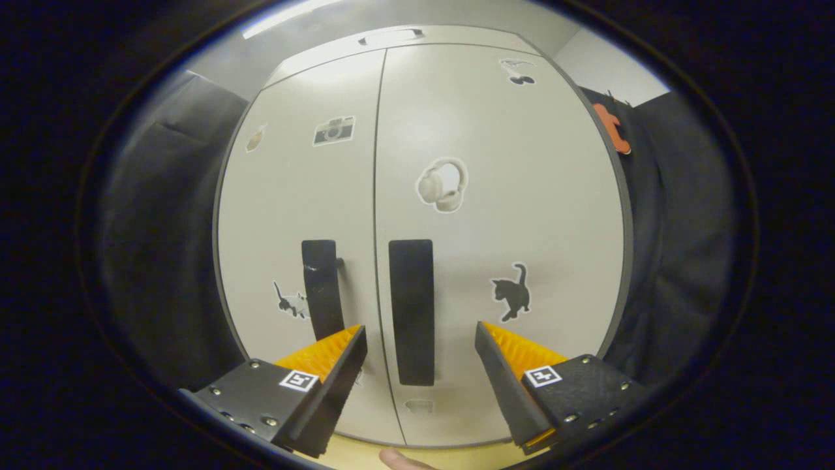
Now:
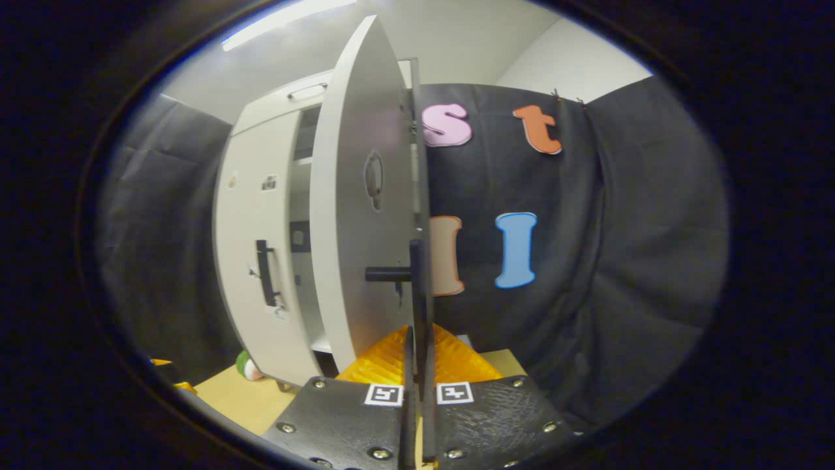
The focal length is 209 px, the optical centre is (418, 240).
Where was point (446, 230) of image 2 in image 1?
hidden
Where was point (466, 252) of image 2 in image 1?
hidden
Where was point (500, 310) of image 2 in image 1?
hidden
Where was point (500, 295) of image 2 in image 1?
hidden
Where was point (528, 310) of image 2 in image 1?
hidden
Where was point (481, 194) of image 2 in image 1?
hidden
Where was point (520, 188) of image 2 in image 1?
hidden
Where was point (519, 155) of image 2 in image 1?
hidden
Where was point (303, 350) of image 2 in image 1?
hidden
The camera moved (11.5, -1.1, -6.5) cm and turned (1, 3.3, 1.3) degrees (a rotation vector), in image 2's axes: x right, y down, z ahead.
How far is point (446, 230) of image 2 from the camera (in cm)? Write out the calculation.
In image 1: hidden, so can't triangulate
Estimated depth ≈ 73.7 cm
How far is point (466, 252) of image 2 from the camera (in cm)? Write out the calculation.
In image 1: hidden, so can't triangulate
Estimated depth ≈ 74.4 cm
